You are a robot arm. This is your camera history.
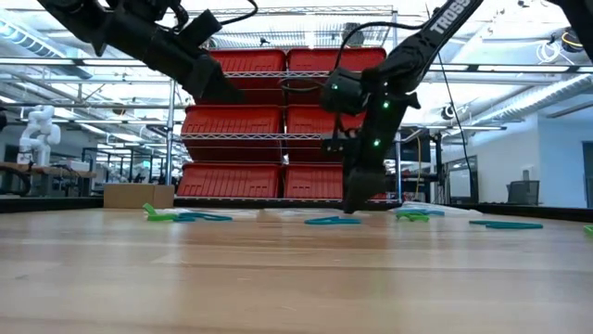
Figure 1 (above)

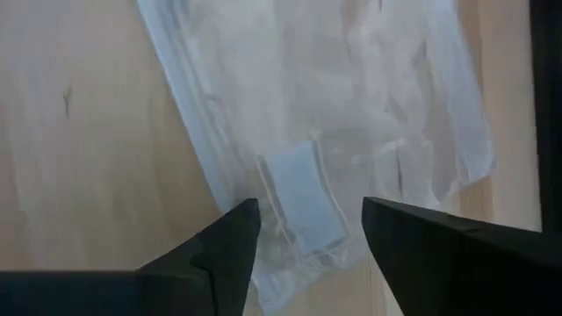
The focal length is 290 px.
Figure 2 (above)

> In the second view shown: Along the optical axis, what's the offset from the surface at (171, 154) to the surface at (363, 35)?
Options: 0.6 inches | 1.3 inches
1.3 inches
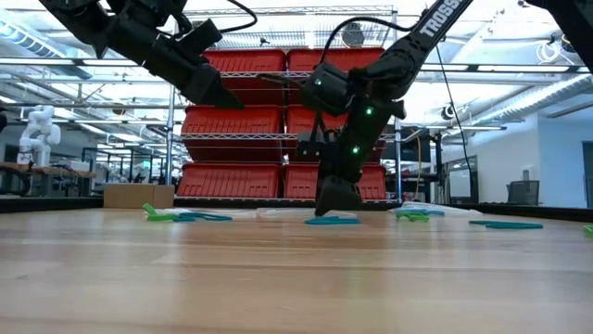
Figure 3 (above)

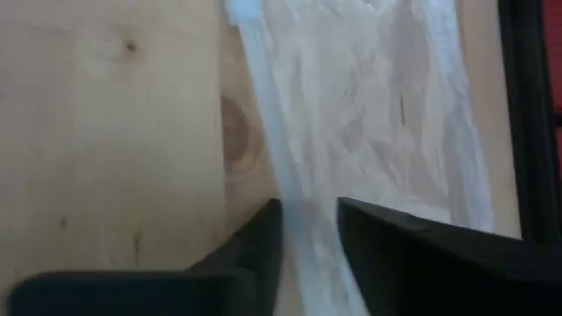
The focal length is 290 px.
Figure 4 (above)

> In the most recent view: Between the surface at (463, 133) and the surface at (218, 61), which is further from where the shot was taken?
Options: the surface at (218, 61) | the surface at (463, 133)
the surface at (463, 133)
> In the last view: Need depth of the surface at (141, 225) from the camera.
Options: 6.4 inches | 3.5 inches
3.5 inches
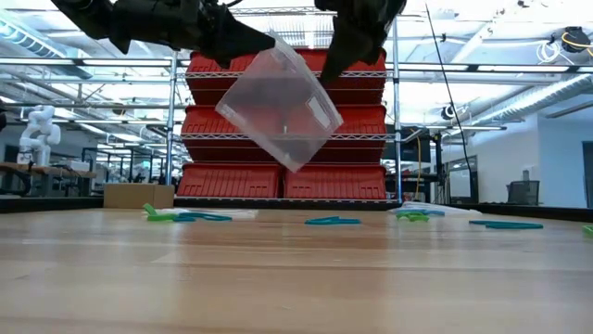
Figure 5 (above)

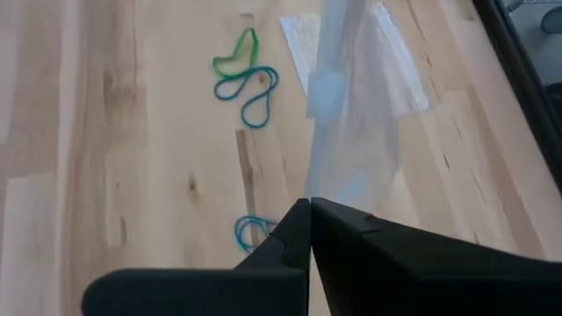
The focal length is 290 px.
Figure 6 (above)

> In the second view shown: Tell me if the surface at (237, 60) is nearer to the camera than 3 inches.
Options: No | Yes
No
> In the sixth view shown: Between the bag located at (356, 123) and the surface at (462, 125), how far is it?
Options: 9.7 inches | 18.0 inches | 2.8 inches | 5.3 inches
5.3 inches
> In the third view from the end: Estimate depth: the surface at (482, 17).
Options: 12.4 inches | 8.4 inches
8.4 inches
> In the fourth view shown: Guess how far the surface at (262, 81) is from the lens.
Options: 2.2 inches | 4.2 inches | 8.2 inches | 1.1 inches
4.2 inches
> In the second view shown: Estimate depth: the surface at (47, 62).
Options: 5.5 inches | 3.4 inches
3.4 inches
